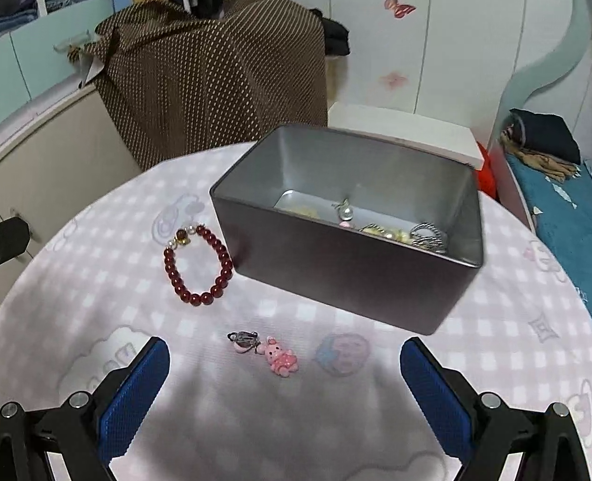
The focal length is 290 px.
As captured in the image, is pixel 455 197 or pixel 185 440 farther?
pixel 455 197

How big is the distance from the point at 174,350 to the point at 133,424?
0.095 meters

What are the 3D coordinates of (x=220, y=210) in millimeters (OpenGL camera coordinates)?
(-40, 16, -152)

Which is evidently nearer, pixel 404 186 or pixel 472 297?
pixel 472 297

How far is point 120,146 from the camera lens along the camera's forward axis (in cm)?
74.8

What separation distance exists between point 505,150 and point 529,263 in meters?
1.006

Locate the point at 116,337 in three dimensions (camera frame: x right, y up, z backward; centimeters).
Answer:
(-12.3, -6.5, -16.2)

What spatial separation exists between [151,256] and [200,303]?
0.222 ft

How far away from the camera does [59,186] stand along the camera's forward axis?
569mm

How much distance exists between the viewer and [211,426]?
0.414ft

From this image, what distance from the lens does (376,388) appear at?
0.138 m

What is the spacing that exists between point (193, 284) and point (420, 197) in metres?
0.174

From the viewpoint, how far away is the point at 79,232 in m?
0.238

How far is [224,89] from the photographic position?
1.708ft

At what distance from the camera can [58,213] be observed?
1.910 ft

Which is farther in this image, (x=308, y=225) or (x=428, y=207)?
(x=428, y=207)

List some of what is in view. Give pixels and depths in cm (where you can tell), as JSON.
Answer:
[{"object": "dark red bead bracelet", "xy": [197, 266]}, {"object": "bed", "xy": [589, 236]}, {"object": "pink bear clip", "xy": [271, 355], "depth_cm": 15.1}, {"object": "table", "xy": [519, 353], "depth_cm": 13.8}, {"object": "grey metal tin", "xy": [350, 278], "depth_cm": 14.7}]

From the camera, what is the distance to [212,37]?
1.477 ft
